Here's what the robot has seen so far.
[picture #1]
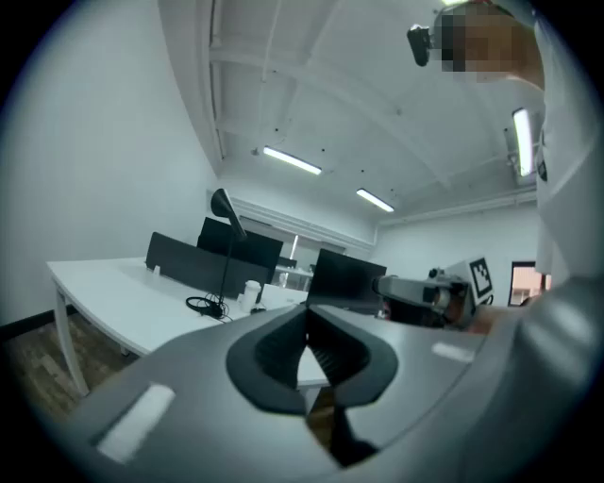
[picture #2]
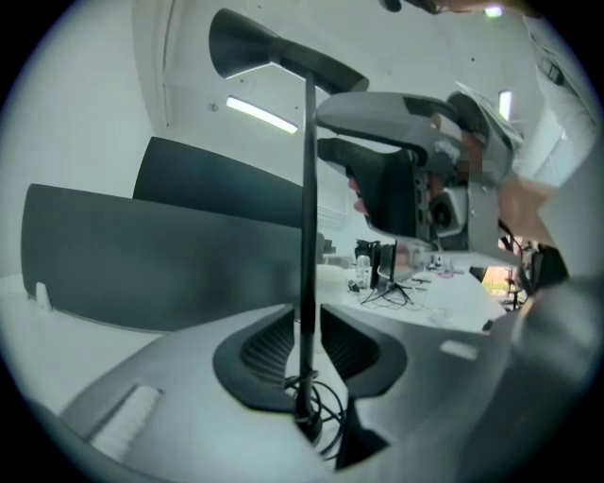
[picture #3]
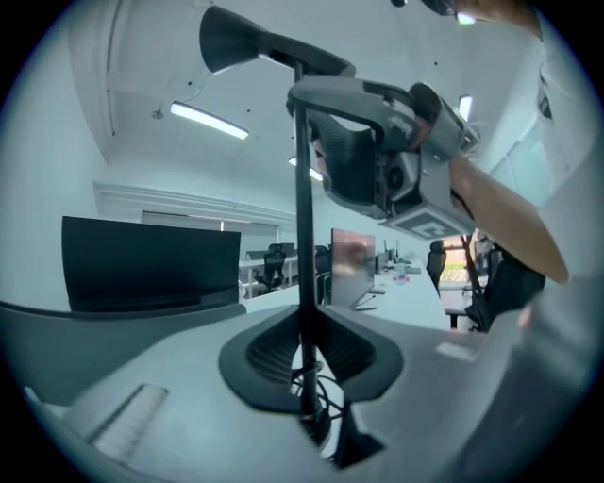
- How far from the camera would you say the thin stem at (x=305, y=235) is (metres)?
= 0.10
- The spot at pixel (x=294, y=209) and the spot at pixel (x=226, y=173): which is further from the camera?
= spot at pixel (x=294, y=209)
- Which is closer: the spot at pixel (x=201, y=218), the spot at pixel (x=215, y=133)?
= spot at pixel (x=215, y=133)
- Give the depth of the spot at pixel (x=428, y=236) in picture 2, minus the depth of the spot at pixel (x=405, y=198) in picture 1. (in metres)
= -3.49
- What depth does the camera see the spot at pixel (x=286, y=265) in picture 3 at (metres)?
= 4.04
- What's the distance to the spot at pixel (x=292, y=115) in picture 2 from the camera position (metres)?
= 2.26
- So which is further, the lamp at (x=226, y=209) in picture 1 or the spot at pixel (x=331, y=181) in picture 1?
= spot at pixel (x=331, y=181) in picture 1
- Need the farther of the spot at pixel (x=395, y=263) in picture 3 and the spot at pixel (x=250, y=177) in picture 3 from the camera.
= spot at pixel (x=250, y=177) in picture 3
